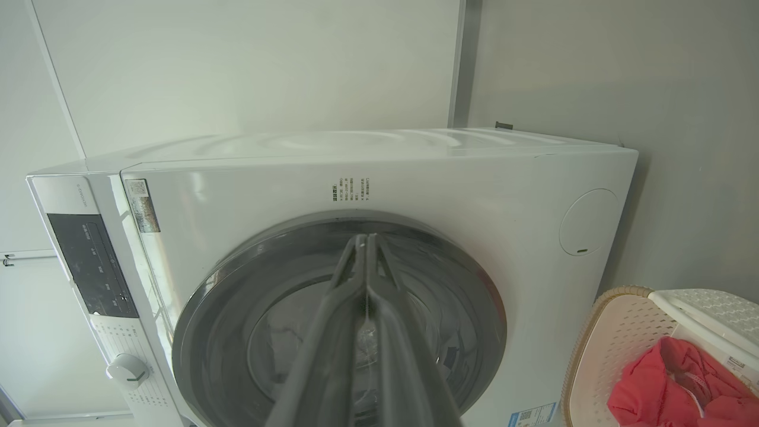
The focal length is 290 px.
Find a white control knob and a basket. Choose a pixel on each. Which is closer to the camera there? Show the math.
White control knob: at (127, 371), depth ~ 44.7 cm
Basket: at (704, 316), depth ~ 25.7 cm
Comparison: 25.7 < 44.7
Closer: basket
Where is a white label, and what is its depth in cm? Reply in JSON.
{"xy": [544, 411], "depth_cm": 63.9}
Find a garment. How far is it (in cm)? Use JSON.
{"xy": [652, 402], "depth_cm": 37.6}
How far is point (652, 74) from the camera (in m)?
0.423
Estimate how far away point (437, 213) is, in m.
0.414
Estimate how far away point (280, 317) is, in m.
0.443
